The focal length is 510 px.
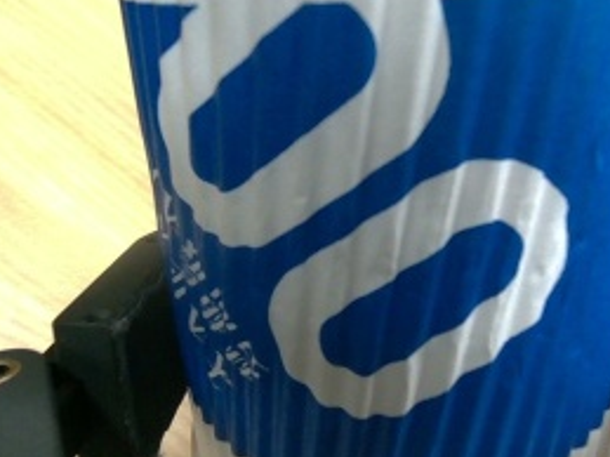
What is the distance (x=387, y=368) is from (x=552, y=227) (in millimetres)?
22

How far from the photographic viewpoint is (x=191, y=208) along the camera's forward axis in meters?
0.055

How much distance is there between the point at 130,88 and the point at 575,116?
230 millimetres

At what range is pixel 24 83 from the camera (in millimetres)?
216

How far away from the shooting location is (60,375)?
0.229 feet

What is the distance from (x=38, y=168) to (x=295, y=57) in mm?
169

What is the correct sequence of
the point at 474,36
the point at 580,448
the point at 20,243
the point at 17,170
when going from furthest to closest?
the point at 17,170
the point at 20,243
the point at 580,448
the point at 474,36

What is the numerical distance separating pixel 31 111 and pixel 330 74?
196mm

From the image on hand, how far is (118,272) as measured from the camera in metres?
0.079

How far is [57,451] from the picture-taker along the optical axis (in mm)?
53

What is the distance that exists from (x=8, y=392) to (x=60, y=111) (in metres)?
0.176

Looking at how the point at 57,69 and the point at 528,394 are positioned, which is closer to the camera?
the point at 528,394

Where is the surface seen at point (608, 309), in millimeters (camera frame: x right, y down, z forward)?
(36, 10, 57)

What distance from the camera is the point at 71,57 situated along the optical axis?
0.797ft

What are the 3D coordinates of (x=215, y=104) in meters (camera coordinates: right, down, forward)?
(-0.008, -0.012, 0.049)

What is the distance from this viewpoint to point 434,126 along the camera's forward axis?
0.146 ft

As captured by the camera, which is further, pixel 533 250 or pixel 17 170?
pixel 17 170

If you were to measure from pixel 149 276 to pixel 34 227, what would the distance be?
109 millimetres

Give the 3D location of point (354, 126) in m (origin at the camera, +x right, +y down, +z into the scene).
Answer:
(0.005, -0.009, 0.046)

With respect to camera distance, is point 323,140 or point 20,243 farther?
point 20,243

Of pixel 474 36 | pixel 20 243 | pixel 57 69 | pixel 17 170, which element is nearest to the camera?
pixel 474 36

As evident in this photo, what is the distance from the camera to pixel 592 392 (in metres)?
0.060

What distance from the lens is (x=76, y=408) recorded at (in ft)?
0.224
